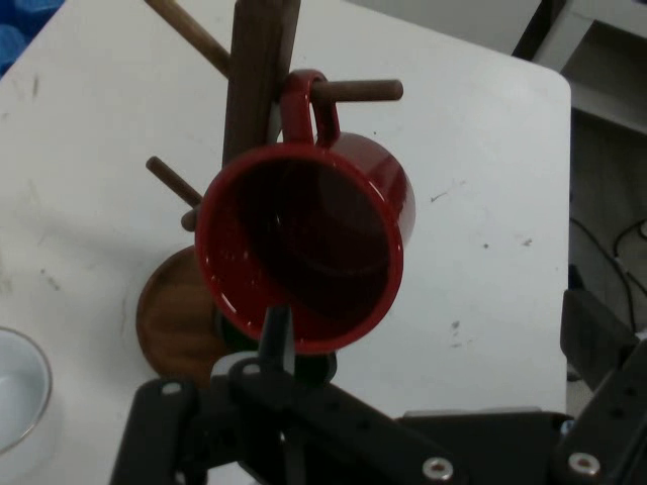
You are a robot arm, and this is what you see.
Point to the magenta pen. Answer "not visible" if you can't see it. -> not visible
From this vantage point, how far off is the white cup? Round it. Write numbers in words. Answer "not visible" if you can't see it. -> forty-four centimetres
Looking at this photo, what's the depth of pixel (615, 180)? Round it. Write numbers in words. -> one hundred forty-seven centimetres
